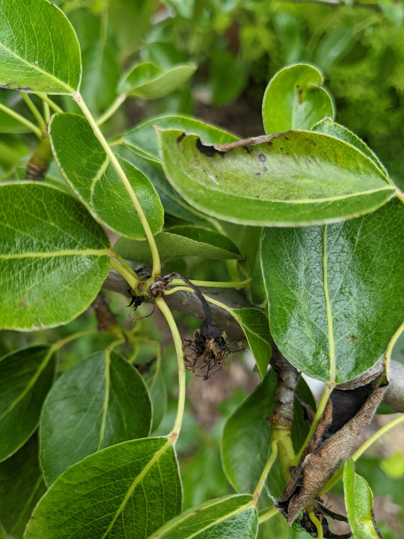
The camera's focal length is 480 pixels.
The real-world length of the dead leaf wrapped on branch comes to approximately 4.9 cm.
Measured point to point, the green stem at pixel (126, 184) and the glossy pear leaf at pixel (274, 178) are 4.1 cm apart.
Along the camera's viewing axis, the glossy pear leaf at pixel (274, 178) is 11.9 cm out.
The true length of the glossy pear leaf at pixel (274, 178), not its pixel size, is 5.6 cm.
A ruler laid along the green stem at pixel (126, 184) would read about 5.5 cm.
